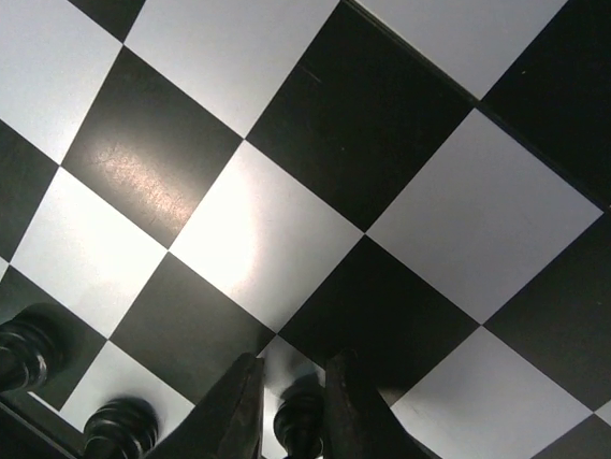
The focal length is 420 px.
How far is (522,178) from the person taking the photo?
8.1 centimetres

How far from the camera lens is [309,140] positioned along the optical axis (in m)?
0.08

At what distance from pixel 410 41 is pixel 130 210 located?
0.07 m

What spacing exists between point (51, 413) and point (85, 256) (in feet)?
0.17

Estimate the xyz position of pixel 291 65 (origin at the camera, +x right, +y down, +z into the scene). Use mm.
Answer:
(-3, -32, 81)

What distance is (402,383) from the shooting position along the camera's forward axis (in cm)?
9.6

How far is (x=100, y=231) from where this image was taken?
0.10 meters

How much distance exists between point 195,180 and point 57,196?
0.04 metres

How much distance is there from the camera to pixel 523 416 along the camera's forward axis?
0.09 m

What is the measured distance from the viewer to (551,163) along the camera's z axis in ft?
0.26

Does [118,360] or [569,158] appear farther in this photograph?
[118,360]

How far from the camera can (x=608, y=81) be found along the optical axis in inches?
2.92

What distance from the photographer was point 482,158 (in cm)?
8.1

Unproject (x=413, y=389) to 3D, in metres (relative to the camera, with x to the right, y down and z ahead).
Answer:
(0.025, 0.037, 0.096)

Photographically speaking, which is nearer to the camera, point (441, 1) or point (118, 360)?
point (441, 1)

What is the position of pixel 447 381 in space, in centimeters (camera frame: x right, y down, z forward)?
(3.2, 3.4, 9.5)

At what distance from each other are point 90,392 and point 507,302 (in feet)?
0.35

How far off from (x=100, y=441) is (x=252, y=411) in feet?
0.17

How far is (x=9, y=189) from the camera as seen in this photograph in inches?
3.87

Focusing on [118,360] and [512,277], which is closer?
[512,277]

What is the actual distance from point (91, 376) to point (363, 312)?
75mm
